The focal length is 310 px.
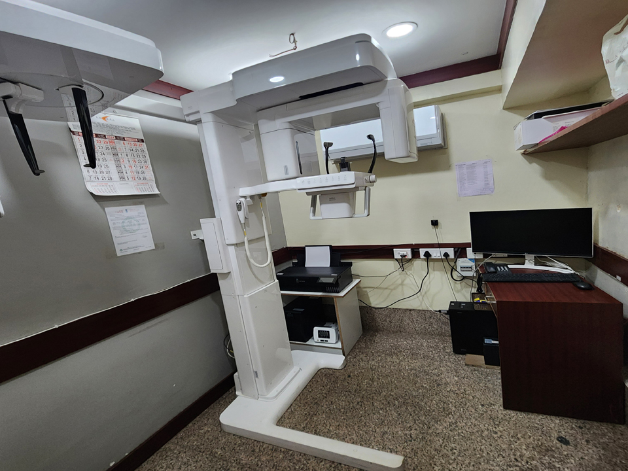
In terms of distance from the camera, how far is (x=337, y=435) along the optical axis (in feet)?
5.42

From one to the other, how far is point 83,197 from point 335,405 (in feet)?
5.84

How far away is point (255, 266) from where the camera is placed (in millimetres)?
1842

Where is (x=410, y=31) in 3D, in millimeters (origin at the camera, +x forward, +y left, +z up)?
(1659, -493, 1061)

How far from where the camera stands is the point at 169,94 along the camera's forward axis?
191cm

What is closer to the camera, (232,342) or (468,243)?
(232,342)

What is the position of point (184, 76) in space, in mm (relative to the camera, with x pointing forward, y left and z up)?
(1793, 777, 943)

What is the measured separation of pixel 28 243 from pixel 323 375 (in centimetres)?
184

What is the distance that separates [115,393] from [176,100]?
173cm

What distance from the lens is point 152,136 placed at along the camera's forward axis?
68.9 inches

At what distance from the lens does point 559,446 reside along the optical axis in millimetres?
1490

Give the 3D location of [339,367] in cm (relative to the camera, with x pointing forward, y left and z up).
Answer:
(222, -17, -94)

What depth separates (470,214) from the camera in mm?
2227

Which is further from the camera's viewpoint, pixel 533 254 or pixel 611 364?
pixel 533 254

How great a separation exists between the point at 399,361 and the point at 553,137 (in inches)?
64.2

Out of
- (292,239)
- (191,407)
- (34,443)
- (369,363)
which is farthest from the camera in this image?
(292,239)

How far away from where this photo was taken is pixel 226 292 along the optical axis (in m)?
1.77

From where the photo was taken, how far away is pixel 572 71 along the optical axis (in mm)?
1585

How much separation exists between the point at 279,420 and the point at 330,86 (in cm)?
176

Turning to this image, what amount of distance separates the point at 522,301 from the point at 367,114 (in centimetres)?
118

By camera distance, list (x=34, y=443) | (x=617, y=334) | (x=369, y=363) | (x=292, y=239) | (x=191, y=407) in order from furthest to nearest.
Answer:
1. (x=292, y=239)
2. (x=369, y=363)
3. (x=191, y=407)
4. (x=617, y=334)
5. (x=34, y=443)

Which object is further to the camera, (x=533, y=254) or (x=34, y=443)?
(x=533, y=254)

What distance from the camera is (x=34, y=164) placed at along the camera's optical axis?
819 millimetres
